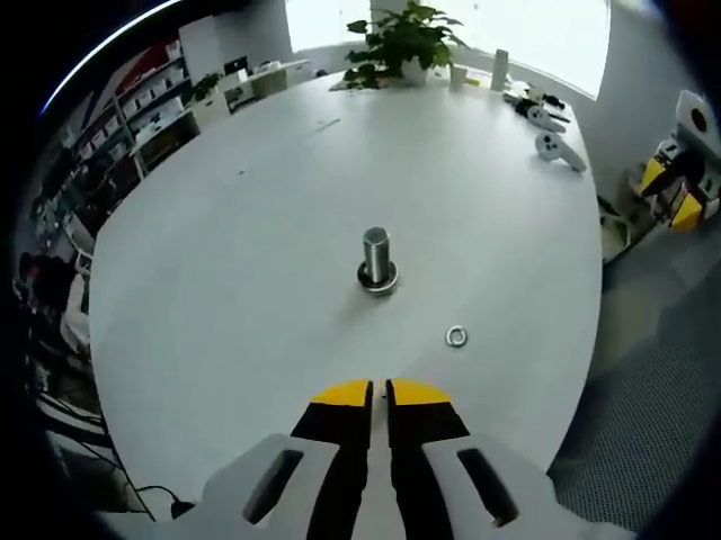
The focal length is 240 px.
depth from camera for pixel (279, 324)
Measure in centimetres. 21.0
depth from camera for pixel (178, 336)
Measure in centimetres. 20.1
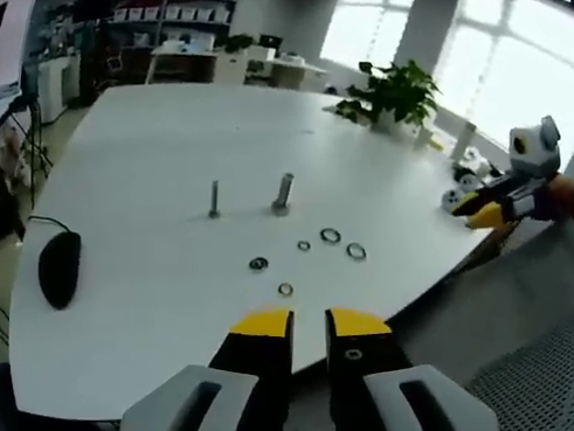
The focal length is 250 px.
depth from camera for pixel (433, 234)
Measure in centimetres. 46.7
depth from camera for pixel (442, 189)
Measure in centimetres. 67.8
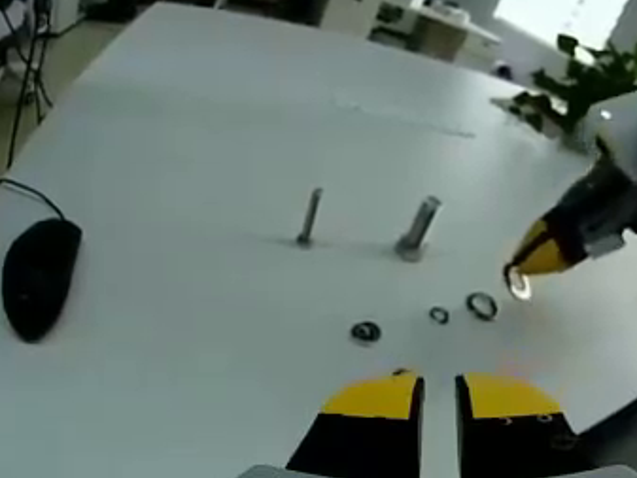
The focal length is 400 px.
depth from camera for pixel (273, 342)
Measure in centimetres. 29.9
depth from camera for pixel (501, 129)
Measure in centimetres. 83.5
